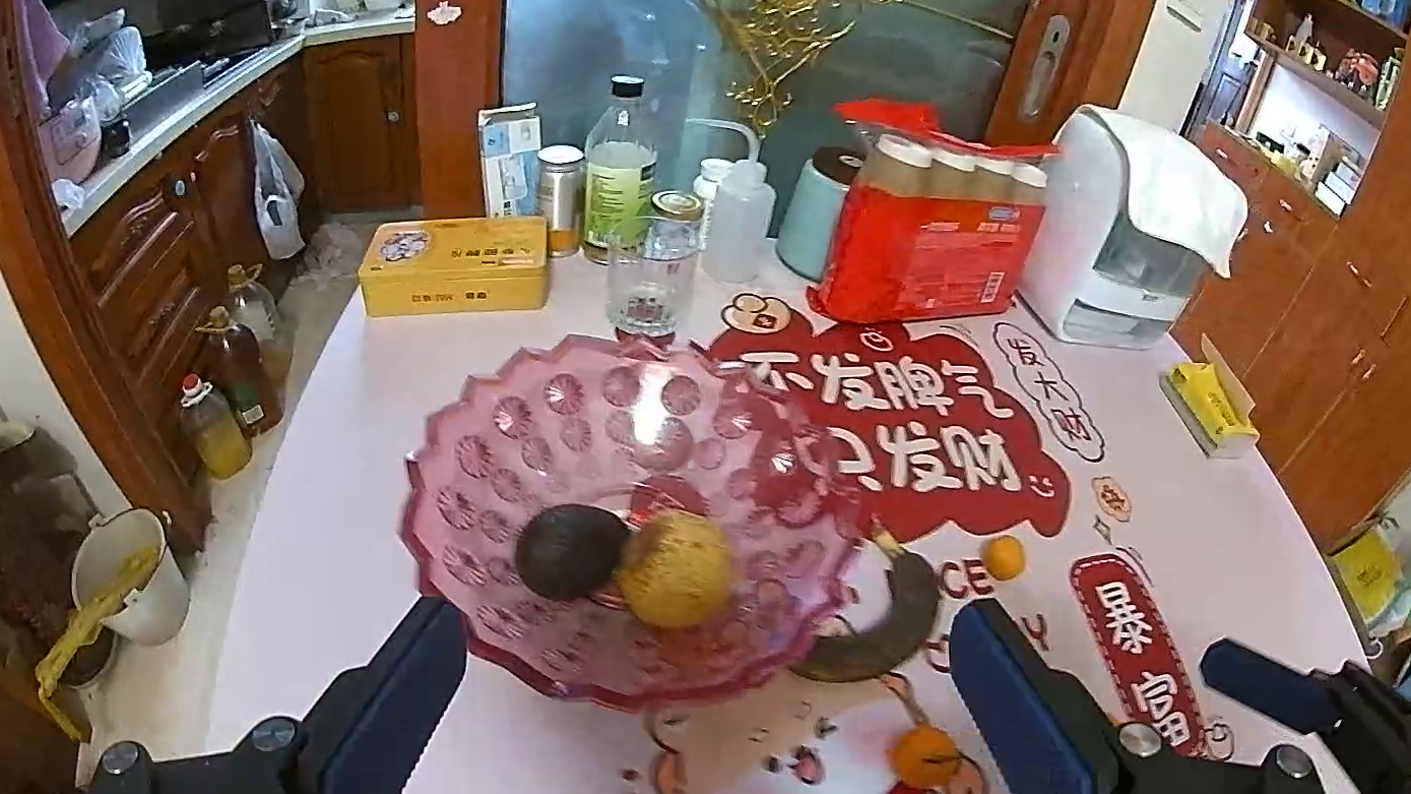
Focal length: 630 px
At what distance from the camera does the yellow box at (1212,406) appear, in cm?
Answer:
approximately 59.2 cm
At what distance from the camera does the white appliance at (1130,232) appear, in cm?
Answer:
approximately 57.2 cm
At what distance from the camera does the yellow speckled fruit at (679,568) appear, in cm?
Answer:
approximately 33.7 cm
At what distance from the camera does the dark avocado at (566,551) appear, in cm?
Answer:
approximately 34.1 cm
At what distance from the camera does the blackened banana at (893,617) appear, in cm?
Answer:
approximately 37.9 cm
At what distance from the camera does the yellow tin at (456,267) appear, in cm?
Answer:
approximately 53.1 cm
